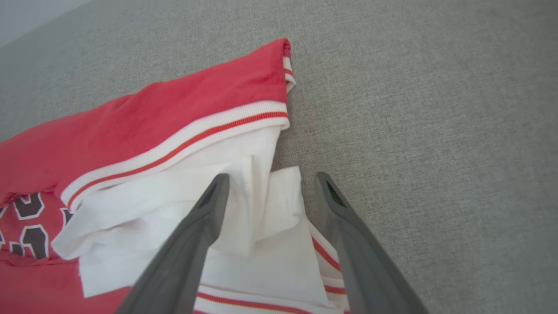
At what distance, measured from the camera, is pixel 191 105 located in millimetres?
141

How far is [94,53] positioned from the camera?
215 mm

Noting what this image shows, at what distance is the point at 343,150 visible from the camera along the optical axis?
0.441ft

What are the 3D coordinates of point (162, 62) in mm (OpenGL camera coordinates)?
(-102, 96, -183)

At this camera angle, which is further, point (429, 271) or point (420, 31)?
point (420, 31)

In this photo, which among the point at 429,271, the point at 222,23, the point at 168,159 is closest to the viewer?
the point at 429,271

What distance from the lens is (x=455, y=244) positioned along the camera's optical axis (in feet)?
0.375

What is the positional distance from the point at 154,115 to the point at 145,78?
0.057m

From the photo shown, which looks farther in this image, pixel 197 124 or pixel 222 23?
pixel 222 23

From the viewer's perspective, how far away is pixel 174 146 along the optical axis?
13.7 centimetres

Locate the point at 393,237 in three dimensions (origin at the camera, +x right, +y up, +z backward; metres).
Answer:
(0.064, -0.037, -0.120)

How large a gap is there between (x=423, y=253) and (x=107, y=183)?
199 mm

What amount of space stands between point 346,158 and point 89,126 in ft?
0.631

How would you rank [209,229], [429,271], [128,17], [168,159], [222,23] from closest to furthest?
[209,229], [429,271], [168,159], [222,23], [128,17]

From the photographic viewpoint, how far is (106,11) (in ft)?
0.793

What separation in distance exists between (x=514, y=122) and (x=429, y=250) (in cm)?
9.3

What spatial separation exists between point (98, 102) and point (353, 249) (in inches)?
9.39

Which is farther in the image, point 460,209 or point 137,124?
point 137,124

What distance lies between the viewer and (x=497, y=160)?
118mm

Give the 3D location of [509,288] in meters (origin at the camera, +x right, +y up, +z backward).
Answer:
(0.122, -0.062, -0.106)

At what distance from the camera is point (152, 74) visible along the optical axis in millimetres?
181

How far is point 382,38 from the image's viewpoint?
0.494 ft

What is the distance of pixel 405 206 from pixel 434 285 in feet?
0.147
